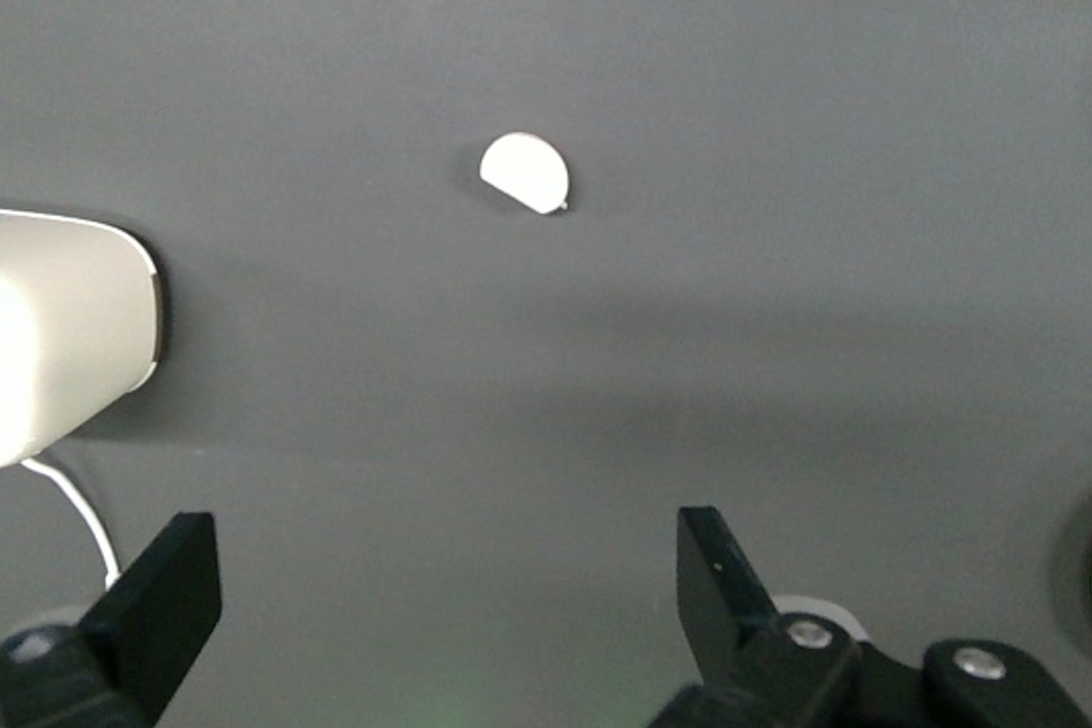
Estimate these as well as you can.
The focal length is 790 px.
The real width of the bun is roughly 6.3 centimetres.
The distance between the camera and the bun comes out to 53.7 centimetres.
